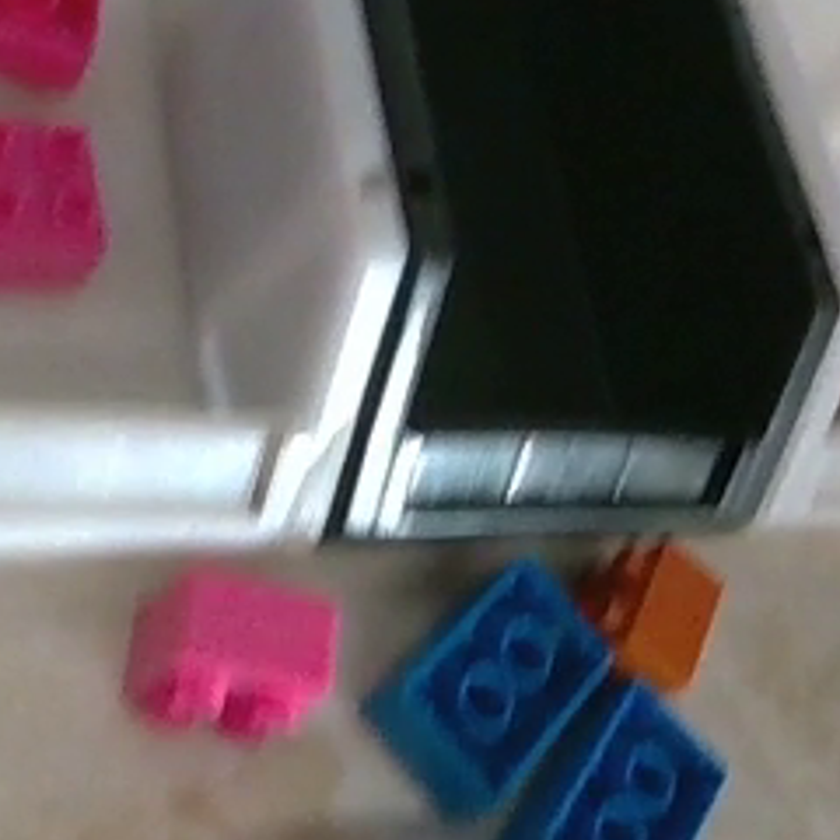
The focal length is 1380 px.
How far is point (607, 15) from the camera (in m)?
0.39
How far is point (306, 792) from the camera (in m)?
0.29
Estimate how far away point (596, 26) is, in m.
0.39
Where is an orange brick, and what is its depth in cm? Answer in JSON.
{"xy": [659, 607], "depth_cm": 31.8}
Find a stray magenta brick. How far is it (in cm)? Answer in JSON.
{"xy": [232, 656], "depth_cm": 25.8}
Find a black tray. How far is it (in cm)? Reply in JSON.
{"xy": [568, 96], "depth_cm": 40.4}
